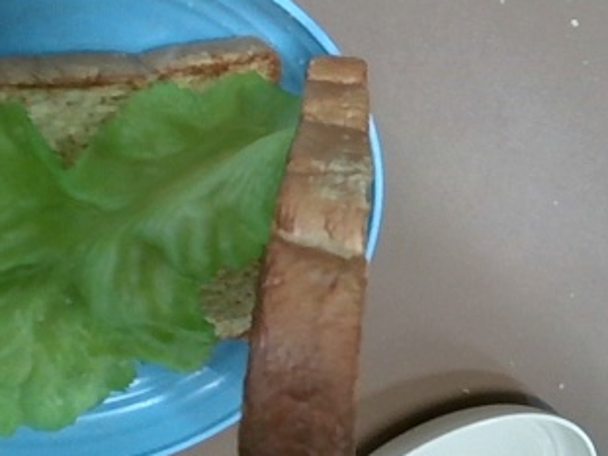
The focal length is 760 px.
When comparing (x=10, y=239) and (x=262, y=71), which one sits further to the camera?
(x=262, y=71)

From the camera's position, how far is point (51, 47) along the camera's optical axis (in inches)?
9.00

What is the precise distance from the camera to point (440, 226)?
33.0 centimetres

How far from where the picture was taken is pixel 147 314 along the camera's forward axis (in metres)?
0.23

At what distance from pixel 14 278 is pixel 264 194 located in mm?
75

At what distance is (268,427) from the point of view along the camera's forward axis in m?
0.12

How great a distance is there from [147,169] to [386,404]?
20.6 centimetres

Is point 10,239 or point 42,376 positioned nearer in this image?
point 10,239

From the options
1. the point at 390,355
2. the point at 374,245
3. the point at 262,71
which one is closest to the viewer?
the point at 262,71

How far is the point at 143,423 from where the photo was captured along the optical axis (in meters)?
0.30

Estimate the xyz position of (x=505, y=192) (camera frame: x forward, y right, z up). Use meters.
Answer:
(0.333, 0.090, 0.016)

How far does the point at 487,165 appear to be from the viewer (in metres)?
0.32

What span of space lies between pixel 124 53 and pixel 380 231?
0.13m

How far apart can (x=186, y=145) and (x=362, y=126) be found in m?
0.09

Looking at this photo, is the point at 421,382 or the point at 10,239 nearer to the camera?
the point at 10,239

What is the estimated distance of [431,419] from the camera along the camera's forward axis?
400 millimetres

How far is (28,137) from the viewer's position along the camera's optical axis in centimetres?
21.5

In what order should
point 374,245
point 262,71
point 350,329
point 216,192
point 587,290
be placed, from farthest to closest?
point 587,290 > point 374,245 > point 262,71 > point 216,192 > point 350,329

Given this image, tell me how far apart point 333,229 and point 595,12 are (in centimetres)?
21.4

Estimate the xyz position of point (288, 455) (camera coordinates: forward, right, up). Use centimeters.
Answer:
(12.4, -0.2, -3.6)

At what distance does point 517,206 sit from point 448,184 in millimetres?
42

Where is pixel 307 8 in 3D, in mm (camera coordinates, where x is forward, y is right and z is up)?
(256, 1, 75)

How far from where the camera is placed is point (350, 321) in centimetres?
12.7
